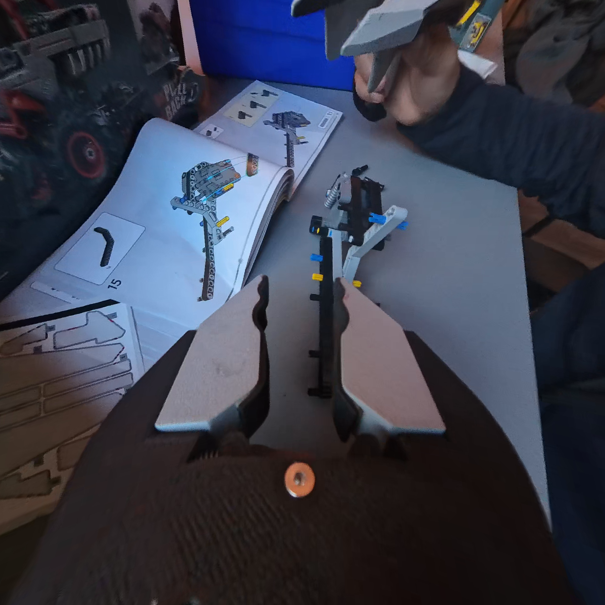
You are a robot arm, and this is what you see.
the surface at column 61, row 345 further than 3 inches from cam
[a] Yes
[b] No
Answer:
[a] Yes
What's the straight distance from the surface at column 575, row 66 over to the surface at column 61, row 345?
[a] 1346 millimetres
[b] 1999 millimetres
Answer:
[a] 1346 millimetres
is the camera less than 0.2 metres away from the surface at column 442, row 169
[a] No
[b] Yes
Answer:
[a] No
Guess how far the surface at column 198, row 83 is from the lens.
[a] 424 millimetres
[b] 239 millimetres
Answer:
[b] 239 millimetres
